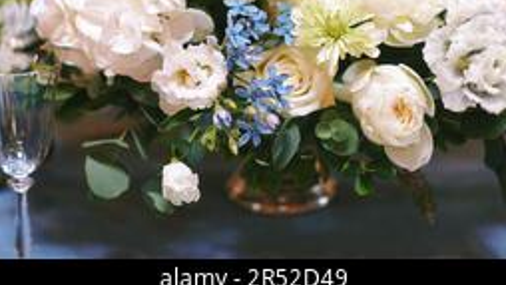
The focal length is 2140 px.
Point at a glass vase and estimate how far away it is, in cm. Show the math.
Location: (283, 188)
Edge pixels: (228, 190), (335, 184)
Apparent size = √((335 − 228)² + (190 − 184)²) = 107 px
Physical size ≈ 9.1 cm
Distance = focal length × physical size ÷ apparent size = 2140 × 9.1 ÷ 107 = 182.0 cm
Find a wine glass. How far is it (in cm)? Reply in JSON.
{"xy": [14, 132], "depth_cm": 169.5}
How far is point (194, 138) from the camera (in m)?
1.680
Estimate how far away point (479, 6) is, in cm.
168.6
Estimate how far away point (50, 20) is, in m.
1.734
